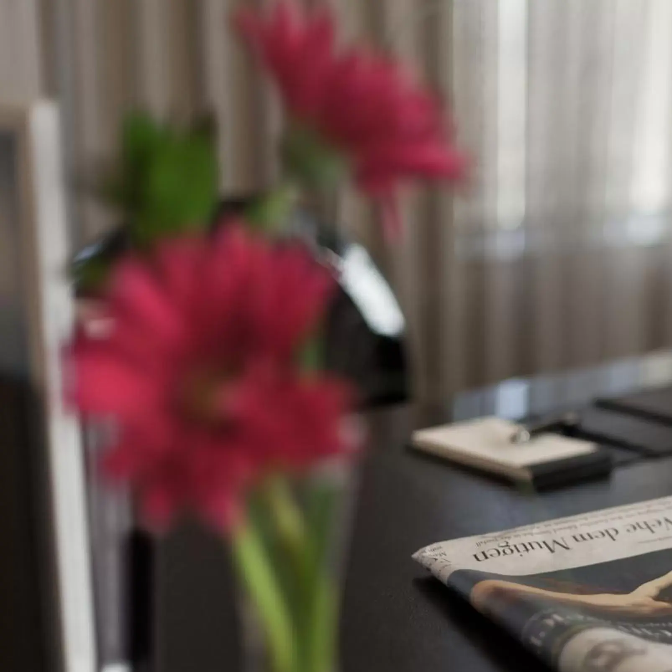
The range from the camera to the notepad is 147cm.
Physically, the notepad is about 13cm in length.
